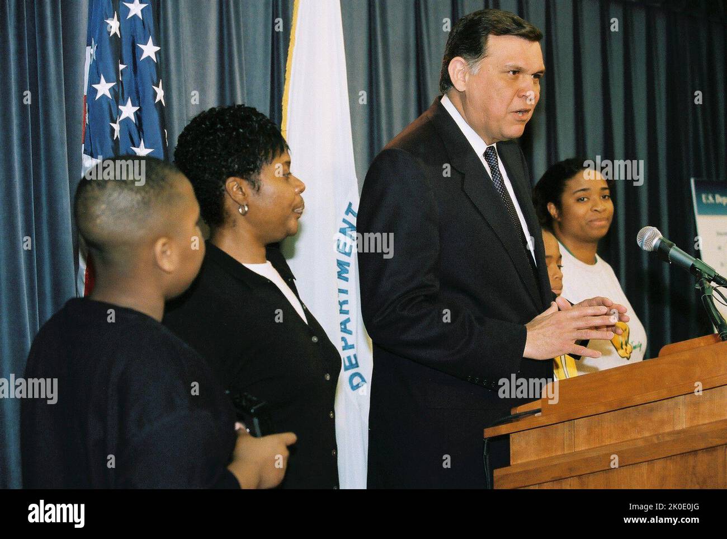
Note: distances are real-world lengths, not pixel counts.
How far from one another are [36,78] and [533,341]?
7.70 ft

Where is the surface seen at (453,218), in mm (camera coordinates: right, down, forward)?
(282, -159, 2342)

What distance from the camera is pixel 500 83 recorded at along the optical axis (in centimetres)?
252

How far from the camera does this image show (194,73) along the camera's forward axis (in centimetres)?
357

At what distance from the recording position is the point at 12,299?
3.01 m

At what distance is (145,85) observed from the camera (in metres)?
3.16

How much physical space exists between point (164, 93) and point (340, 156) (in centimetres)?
90

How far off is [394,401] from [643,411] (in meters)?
0.84

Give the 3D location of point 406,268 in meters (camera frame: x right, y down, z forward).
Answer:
(0.13, 0.00, 2.23)

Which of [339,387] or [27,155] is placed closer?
[27,155]

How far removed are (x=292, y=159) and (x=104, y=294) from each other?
216 centimetres

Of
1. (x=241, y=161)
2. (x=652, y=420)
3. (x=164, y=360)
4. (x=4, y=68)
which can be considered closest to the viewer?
(x=164, y=360)

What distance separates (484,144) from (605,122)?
2917 millimetres

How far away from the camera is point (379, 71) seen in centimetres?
411

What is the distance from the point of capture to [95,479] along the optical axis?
4.76ft

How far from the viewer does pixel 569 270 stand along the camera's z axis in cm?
404

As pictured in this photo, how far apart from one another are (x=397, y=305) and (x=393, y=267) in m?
0.12

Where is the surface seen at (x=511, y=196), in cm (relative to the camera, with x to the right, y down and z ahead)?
(52, -26, 262)

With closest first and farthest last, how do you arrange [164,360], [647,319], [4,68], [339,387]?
[164,360] < [4,68] < [339,387] < [647,319]

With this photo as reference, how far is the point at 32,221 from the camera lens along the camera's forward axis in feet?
10.1

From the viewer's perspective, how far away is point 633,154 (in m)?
5.23

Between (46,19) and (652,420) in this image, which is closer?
(652,420)

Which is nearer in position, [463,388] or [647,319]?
[463,388]
